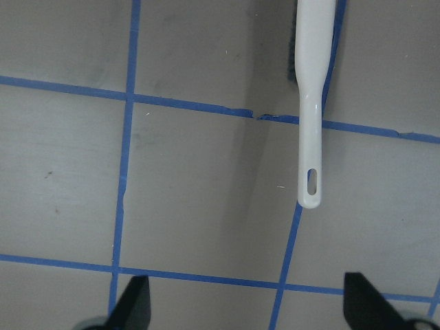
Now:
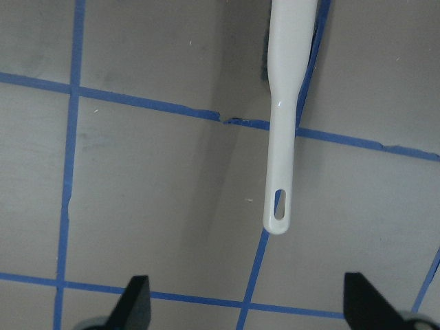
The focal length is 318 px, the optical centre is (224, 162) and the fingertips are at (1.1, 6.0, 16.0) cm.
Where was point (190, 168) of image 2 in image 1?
[228, 161]
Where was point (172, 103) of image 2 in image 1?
[211, 104]
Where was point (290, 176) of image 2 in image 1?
[319, 158]
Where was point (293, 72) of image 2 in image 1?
[317, 69]
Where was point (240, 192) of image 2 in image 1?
[273, 180]
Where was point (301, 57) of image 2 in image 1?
[324, 56]
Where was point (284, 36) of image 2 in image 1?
[309, 40]
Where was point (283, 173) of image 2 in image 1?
[313, 155]
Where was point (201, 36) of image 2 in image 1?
[235, 46]
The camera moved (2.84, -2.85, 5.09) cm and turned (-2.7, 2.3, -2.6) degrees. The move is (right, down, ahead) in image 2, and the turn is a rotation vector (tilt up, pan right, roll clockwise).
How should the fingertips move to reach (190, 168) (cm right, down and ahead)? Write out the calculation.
Same point in image 1: (228, 161)
Lens distortion: small
With the camera's turn undone = (228, 161) rotated by (2.7, -2.3, 2.6) degrees = (216, 146)
Disparity in x = 216 - 190 = 26 px
Pixels from centre = 216 - 224 = -8 px
Depth = (focal length * move right - pixels from centre * move ahead) / disparity = (318 * 2.84 - (-8) * 5.09) / 26 = (903.12 - (-40.72)) / 26 = 943.84 / 26 = 36.3 cm
Right of the camera = (x - centre x) * depth / focal length = (190 - 224) * 36.3 / 318 = -3.9 cm
Down from the camera = (y - centre y) * depth / focal length = (168 - 162) * 36.3 / 318 = 0.7 cm
From the fingertips = (right, down, depth) - fingertips = (-3.9, 0.7, 36.3) - (1.1, 6.0, 16.0) = (-5.0, -5.3, 20.3) cm
Between the fingers? no
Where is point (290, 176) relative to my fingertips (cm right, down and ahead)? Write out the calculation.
Same point in image 1: (319, 158)
Lens distortion: small
With the camera's turn undone = (319, 158) rotated by (2.7, -2.3, 2.6) degrees = (306, 147)
Disparity in y = 147 - 176 = -29 px
Pixels from centre = 147 - 162 = -15 px
Depth = (focal length * move down - pixels from centre * move ahead) / disparity = (318 * (-2.85) - (-15) * 5.09) / (-29) = (-906.3 - (-76.35)) / (-29) = -829.95 / (-29) = 28.6 cm
Right of the camera = (x - centre x) * depth / focal length = (290 - 224) * 28.6 / 318 = 5.9 cm
Down from the camera = (y - centre y) * depth / focal length = (176 - 162) * 28.6 / 318 = 1.3 cm
From the fingertips = (right, down, depth) - fingertips = (5.9, 1.3, 28.6) - (1.1, 6.0, 16.0) = (4.8, -4.7, 12.6) cm
Between the fingers? no
